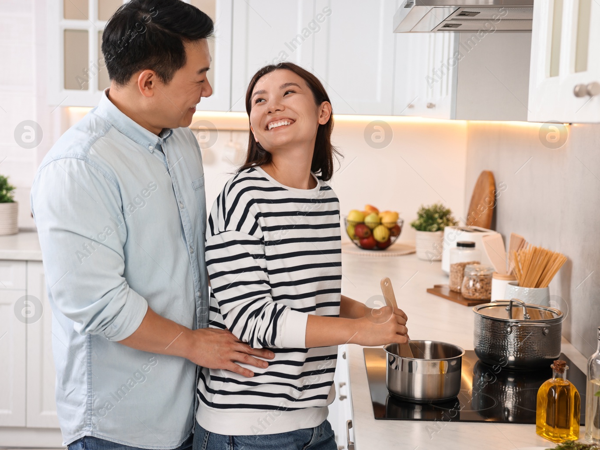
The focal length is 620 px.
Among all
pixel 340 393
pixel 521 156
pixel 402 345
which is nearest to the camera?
pixel 402 345

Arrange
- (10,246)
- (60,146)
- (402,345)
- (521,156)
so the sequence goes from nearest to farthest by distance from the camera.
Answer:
(60,146), (402,345), (521,156), (10,246)

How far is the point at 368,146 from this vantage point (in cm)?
314

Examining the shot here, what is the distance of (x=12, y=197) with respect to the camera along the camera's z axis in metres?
2.97

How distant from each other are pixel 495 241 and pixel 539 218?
13.6 inches

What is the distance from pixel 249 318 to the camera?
3.52 feet

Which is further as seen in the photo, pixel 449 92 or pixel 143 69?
pixel 449 92

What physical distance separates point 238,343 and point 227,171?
2.07m

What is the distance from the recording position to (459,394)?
4.16 ft

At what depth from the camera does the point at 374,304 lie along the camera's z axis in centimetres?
200

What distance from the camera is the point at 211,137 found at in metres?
3.15

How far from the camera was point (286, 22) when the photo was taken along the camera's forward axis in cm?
272

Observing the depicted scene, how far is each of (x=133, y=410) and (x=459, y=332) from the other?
0.93 metres

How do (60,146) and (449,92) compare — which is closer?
(60,146)

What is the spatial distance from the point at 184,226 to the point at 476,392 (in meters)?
0.68

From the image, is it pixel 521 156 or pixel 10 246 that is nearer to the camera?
pixel 521 156

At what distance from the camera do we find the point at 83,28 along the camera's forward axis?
8.93 feet

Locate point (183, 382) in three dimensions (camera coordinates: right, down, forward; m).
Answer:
(-0.23, 0.31, 1.22)

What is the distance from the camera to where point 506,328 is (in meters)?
1.33

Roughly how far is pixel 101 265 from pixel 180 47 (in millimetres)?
438

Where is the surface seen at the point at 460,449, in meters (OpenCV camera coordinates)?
(0.26, 0.37, 1.02)

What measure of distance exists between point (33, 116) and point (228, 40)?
3.68ft

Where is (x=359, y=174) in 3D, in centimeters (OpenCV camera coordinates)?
(30, -26, 315)
